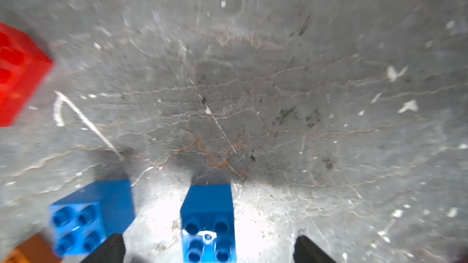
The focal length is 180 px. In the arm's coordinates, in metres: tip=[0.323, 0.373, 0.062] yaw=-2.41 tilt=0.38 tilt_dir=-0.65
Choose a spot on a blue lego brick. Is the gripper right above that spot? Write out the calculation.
Blue lego brick: at (93, 214)
Going straight down, the gripper lands at: (214, 234)
Offset right in the image ~ -0.071 m
Offset up in the image ~ 0.007 m
Image right, in the arm's axes = (cos(yaw), sin(yaw)) = (cos(-2.41), sin(-2.41)) = (-0.744, -0.668)
Image up, in the arm's axes = (-sin(yaw), cos(yaw)) = (0.668, -0.744)
Move = offset right * image right + offset up * image up = -0.071 * (-0.744, -0.668) + 0.007 * (0.668, -0.744) = (0.057, 0.042) m
Goal = tip + move = (0.323, 0.373) + (0.057, 0.042) = (0.380, 0.415) m
Length of the move = sqrt(0.057**2 + 0.042**2) = 0.071 m
Lined up (within 0.02 m)? 0.071 >= 0.02, so no
